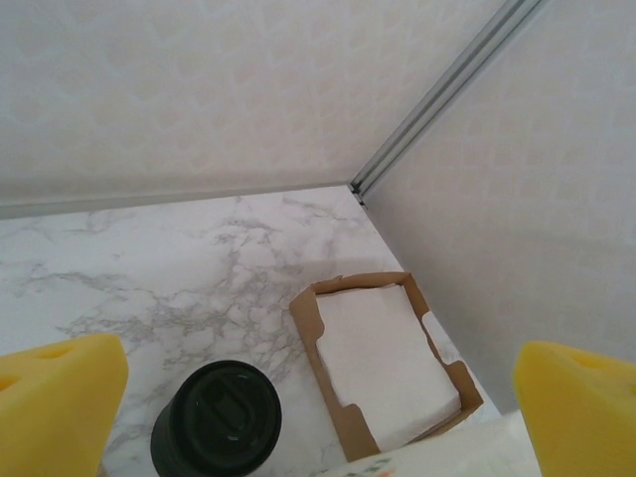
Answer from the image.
Input: What is the Euclidean distance between the spot at (92, 238) and the spot at (528, 409)?
(A) 79.2 in
(B) 37.4 in
(C) 17.7 in
(D) 167.7 in
Output: (C) 17.7 in
Input: How far is the spot at (619, 72) away from the spot at (73, 238)?
(A) 13.0 in
(B) 27.4 in
(C) 2.9 in
(D) 6.2 in
Output: (B) 27.4 in
Input: Identify whichever of the spot at (40, 328) and the spot at (73, 238) lies farther from the camera.
(A) the spot at (40, 328)
(B) the spot at (73, 238)
Output: (B) the spot at (73, 238)
Input: Which is closest to the camera between the spot at (92, 238) and the spot at (278, 160)?
(A) the spot at (278, 160)
(B) the spot at (92, 238)
Output: (B) the spot at (92, 238)
Input: So how far is the spot at (278, 160) from the spot at (434, 19)?
(A) 5.3 in
(B) 3.6 in
(C) 7.7 in
(D) 11.3 in
Output: (D) 11.3 in
Input: Please determine whether the spot at (528, 409) is closer to the camera than the spot at (619, 72).
(A) Yes
(B) No
Output: (A) Yes
